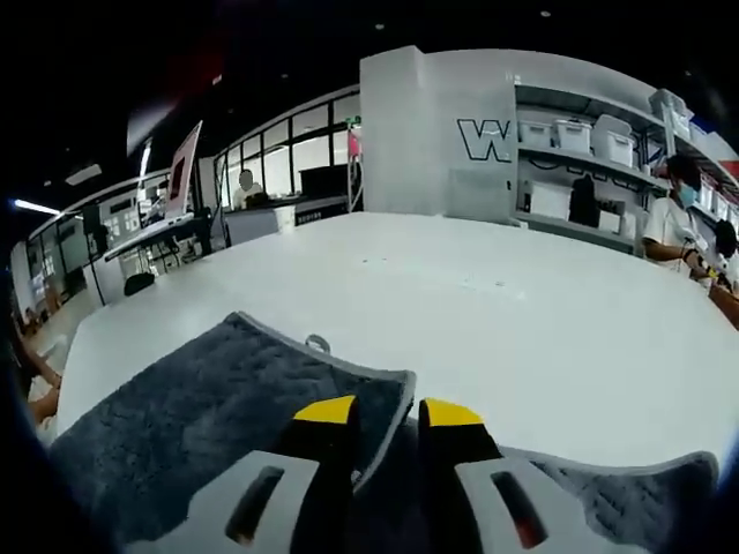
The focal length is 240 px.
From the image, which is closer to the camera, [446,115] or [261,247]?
[261,247]

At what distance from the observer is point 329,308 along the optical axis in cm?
27.6

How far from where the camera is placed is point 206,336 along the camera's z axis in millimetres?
198

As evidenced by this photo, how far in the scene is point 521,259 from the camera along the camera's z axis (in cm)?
43.8

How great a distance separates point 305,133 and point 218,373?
14.846 ft

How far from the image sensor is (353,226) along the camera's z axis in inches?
29.97

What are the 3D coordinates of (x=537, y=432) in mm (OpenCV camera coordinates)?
(100, 93, 115)

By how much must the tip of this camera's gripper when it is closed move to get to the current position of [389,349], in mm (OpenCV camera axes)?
(-6, -3, 82)

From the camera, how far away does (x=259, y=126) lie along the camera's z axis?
3.866 metres

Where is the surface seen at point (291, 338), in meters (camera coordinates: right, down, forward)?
(-0.090, 0.048, 0.224)

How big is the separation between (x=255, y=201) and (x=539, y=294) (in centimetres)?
291.6

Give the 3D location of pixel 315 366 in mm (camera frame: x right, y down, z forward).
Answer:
(-51, 58, 173)

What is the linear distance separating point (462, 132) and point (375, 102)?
39.59 inches

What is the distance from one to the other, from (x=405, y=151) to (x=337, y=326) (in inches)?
97.90

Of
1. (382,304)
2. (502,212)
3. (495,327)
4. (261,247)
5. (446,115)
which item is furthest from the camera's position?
(446,115)

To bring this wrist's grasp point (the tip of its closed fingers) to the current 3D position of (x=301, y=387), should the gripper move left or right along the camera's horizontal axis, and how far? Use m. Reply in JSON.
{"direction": "left", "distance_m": 0.068}

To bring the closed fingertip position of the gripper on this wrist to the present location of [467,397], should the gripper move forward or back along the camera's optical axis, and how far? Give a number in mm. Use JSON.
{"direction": "forward", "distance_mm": 26}

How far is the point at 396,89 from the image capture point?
6.397 feet

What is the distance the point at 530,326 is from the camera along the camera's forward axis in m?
0.226

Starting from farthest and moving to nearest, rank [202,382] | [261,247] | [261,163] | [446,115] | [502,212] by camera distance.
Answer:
[261,163]
[446,115]
[502,212]
[261,247]
[202,382]

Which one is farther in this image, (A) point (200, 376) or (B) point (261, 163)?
(B) point (261, 163)

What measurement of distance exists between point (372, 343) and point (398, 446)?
11.1 cm

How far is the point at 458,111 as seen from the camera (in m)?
1.947

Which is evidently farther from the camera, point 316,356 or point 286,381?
point 316,356

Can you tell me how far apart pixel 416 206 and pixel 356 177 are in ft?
2.519

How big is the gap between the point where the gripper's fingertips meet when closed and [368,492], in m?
0.063

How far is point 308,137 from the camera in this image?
11.403 ft
